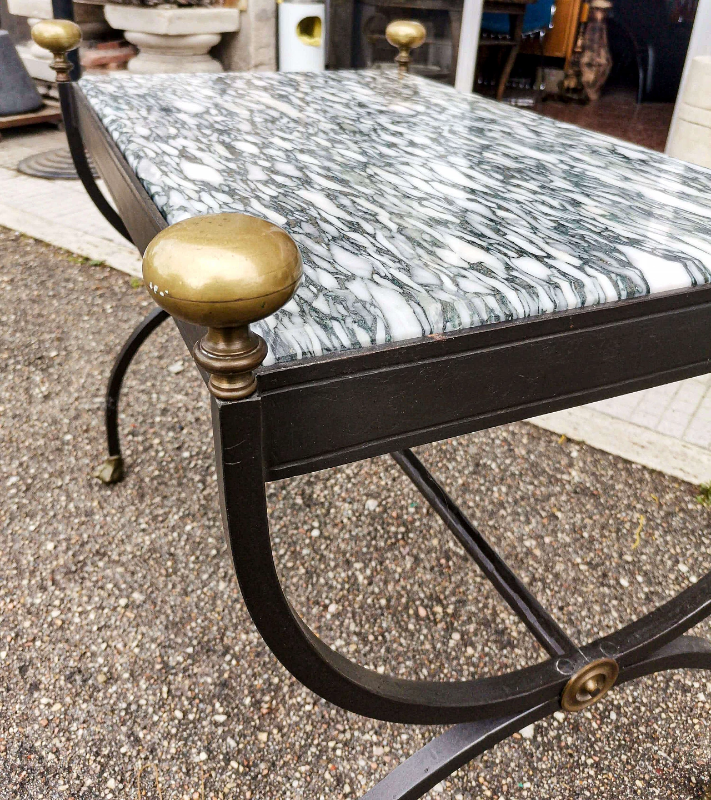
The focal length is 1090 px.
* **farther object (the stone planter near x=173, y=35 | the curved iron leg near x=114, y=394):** The stone planter.
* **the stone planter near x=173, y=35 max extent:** 0.36 m.
